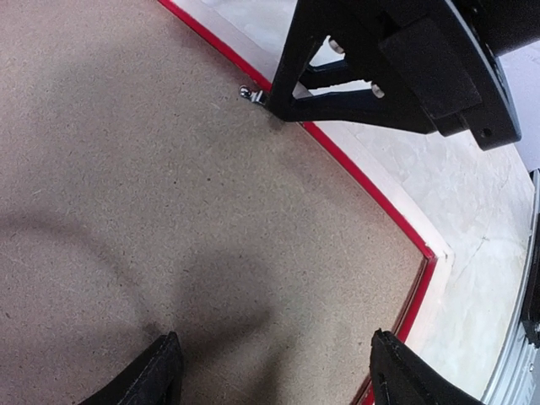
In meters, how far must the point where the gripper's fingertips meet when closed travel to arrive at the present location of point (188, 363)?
0.036

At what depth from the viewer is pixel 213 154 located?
0.424 feet

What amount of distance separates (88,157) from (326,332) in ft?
0.429

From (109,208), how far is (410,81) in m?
0.111

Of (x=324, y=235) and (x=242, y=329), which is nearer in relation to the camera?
(x=242, y=329)

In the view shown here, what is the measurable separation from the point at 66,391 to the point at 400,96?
0.517 feet

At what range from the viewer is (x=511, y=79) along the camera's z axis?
341 mm

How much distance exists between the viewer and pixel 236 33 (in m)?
0.150

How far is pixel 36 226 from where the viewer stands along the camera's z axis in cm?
9.0

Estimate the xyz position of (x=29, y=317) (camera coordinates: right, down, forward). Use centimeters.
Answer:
(-9.0, 4.3, 8.0)

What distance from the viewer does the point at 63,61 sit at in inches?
4.38

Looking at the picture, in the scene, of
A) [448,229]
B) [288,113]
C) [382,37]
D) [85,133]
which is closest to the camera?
[382,37]

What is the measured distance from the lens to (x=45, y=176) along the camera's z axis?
96mm

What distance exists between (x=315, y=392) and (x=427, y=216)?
0.451 feet

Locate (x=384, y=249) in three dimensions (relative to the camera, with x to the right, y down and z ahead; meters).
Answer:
(0.063, 0.026, 0.156)

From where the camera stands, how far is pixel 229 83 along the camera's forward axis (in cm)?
14.4

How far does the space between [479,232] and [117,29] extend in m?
0.305

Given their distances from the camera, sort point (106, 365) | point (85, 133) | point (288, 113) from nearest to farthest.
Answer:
1. point (106, 365)
2. point (85, 133)
3. point (288, 113)

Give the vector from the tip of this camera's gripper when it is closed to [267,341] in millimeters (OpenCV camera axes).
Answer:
(-2, 7, 22)

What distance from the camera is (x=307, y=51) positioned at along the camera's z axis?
9.2 centimetres

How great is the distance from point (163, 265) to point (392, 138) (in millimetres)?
170

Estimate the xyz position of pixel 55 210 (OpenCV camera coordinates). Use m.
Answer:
(-0.084, 0.003, 0.095)

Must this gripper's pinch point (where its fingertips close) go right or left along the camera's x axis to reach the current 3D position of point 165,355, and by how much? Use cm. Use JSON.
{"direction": "left", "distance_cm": 3.4}

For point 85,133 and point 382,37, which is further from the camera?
point 85,133

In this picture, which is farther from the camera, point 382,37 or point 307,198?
point 307,198

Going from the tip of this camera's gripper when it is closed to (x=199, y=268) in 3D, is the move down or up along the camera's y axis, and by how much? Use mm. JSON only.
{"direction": "up", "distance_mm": 25}

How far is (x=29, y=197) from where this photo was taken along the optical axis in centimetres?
9.2
